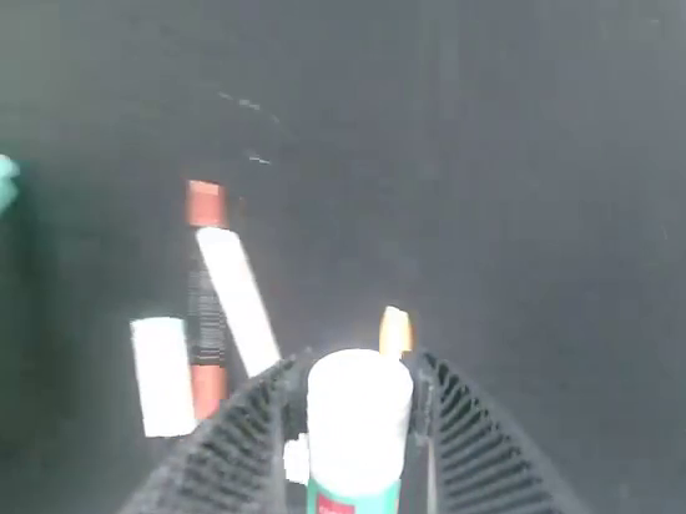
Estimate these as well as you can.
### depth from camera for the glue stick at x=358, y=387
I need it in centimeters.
~11.5 cm

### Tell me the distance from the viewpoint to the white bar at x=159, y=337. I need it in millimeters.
~307 mm

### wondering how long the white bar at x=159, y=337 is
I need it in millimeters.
~63 mm

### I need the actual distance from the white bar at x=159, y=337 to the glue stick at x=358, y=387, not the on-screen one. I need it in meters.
~0.226 m

